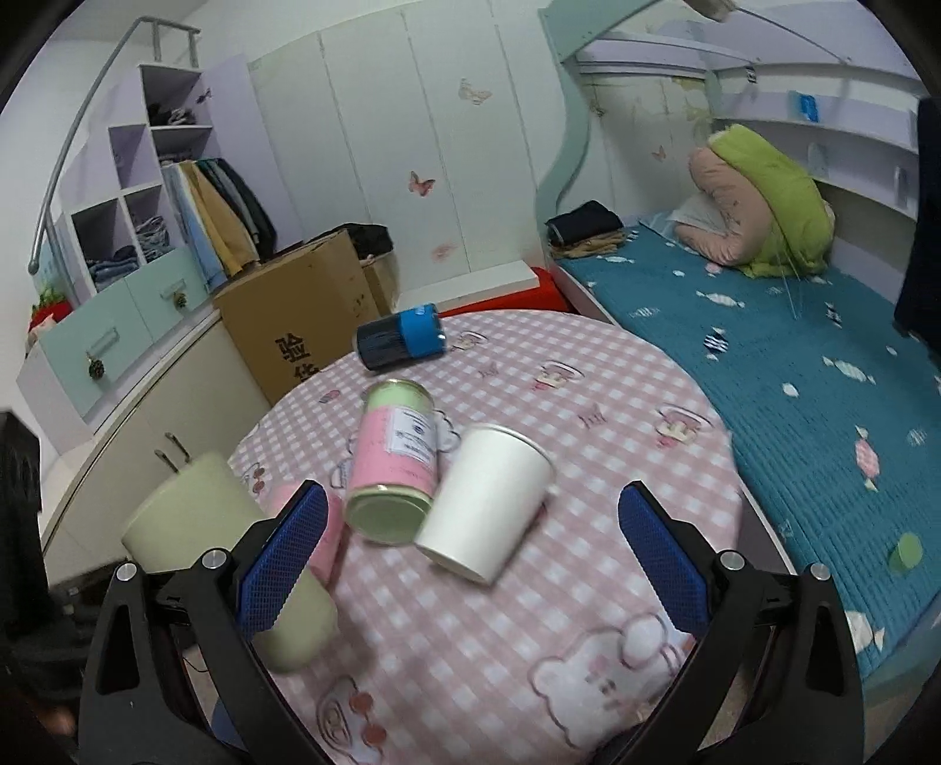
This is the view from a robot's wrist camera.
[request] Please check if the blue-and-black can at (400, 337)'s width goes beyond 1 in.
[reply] Yes.
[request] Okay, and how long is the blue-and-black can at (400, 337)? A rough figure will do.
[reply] 4 in.
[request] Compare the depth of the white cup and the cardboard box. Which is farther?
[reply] The cardboard box.
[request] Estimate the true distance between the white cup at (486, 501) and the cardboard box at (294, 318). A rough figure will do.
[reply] 41 in.
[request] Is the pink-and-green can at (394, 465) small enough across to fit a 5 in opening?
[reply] Yes.
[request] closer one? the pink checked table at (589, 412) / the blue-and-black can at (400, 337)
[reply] The pink checked table.
